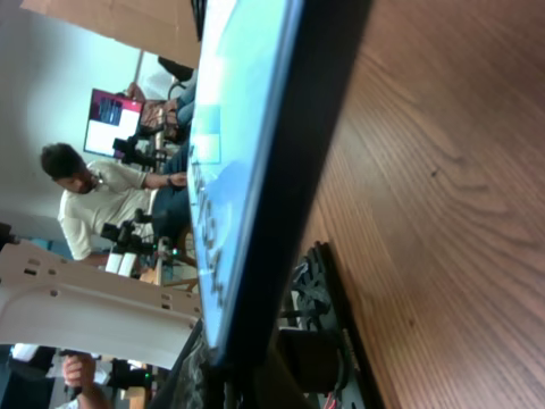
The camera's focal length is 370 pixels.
Of point [97, 122] and point [323, 269], which sits deeper in the scene?
Answer: point [97, 122]
Of point [342, 322] and point [259, 297], which sits deeper in the scene?
Answer: point [342, 322]
Of point [384, 333] and point [148, 155], which sits deeper in the scene?
Answer: point [148, 155]
Please report the distance between the lens and point [411, 63].
Answer: approx. 44.1 centimetres
What's the as-the-crow-flies distance from point [342, 322] to point [323, 269]?
Answer: approx. 7.1 centimetres
